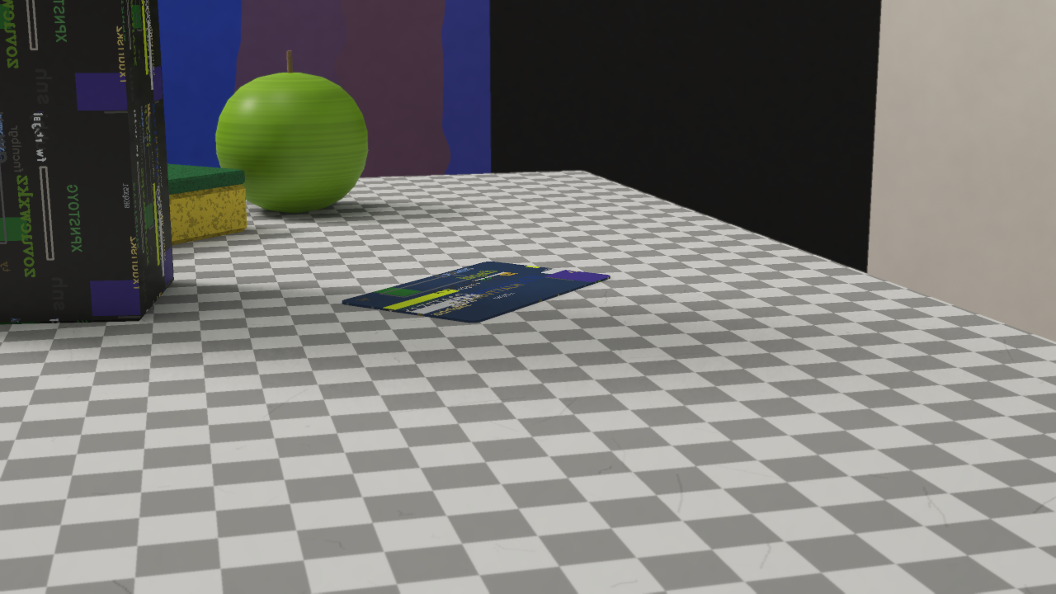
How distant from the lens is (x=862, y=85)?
3.619 metres

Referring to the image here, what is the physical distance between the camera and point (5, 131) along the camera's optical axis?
0.381m

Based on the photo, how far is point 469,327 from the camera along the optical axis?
38.8cm

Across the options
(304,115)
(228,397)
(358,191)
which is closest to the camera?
(228,397)

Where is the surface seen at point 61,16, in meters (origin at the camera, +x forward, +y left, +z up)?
(0.376, 0.134, 0.081)

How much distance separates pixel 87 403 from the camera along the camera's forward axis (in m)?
0.311

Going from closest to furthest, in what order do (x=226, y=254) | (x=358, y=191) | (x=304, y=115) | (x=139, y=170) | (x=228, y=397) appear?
(x=228, y=397)
(x=139, y=170)
(x=226, y=254)
(x=304, y=115)
(x=358, y=191)

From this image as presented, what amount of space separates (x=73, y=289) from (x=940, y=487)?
0.260 metres

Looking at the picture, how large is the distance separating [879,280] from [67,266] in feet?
0.884

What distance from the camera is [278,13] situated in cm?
102.0

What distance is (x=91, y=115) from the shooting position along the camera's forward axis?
38.2 cm

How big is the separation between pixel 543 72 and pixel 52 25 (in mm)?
3802

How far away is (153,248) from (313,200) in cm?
18.8

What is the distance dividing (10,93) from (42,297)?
61 mm

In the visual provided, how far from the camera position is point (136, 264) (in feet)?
1.288

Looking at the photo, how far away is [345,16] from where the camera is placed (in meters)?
1.033

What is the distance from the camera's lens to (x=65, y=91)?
0.380 m

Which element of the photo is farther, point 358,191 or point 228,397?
point 358,191

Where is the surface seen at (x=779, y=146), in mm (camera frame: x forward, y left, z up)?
(3772, -726, 435)

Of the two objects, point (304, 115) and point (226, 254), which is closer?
point (226, 254)

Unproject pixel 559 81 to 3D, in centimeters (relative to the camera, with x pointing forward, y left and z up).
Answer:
(409.7, -10.0, 67.7)

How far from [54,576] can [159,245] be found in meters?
0.229
